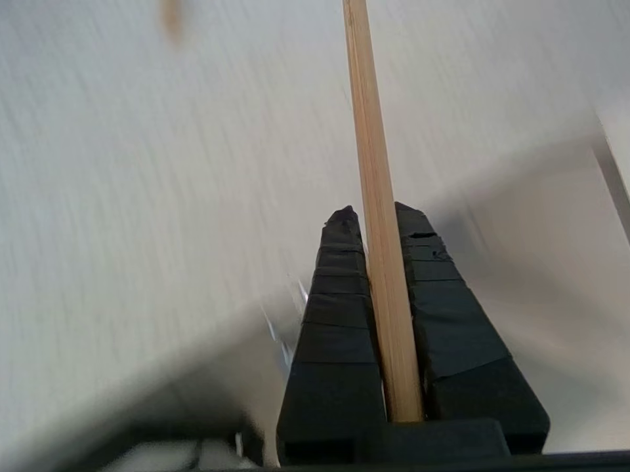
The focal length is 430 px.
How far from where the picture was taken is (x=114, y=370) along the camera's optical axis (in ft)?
0.749

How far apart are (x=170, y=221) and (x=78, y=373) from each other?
0.295 feet

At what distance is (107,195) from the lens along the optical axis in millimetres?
224

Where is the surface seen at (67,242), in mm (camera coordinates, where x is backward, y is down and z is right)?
(-221, 3, -123)

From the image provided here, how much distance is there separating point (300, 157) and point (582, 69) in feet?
0.659

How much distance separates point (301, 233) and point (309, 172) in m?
0.035

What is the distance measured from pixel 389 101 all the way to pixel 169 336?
0.181m

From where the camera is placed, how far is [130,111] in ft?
0.740

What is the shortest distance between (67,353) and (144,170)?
0.100 meters

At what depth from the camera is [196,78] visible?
0.757ft

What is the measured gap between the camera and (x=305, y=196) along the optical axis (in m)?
0.241

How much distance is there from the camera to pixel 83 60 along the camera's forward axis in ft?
0.727

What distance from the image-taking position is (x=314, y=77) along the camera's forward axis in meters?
0.241

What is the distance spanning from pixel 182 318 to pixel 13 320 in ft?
0.256

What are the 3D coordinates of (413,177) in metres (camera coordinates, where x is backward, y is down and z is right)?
(-0.251, -0.035, 0.058)

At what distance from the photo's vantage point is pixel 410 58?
0.250 meters

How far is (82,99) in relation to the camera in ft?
0.728

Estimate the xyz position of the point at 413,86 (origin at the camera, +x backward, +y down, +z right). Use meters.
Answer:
(-0.251, -0.088, 0.059)
